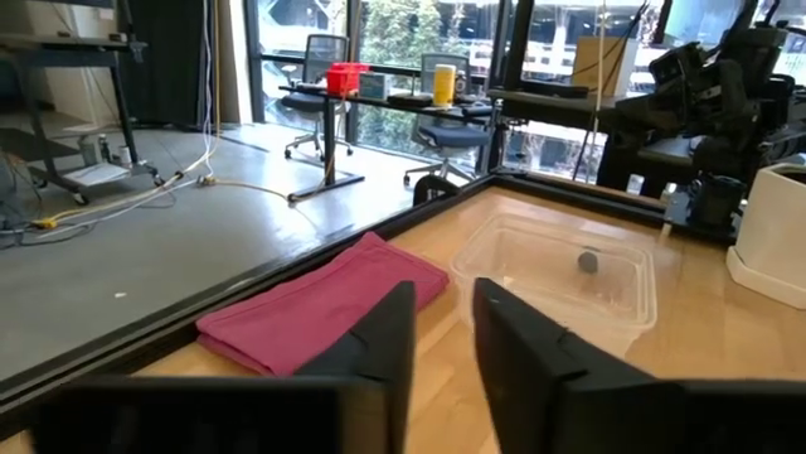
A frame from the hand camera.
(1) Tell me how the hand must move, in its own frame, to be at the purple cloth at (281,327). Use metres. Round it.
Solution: 0.12 to the left, 0.14 down, 0.20 forward
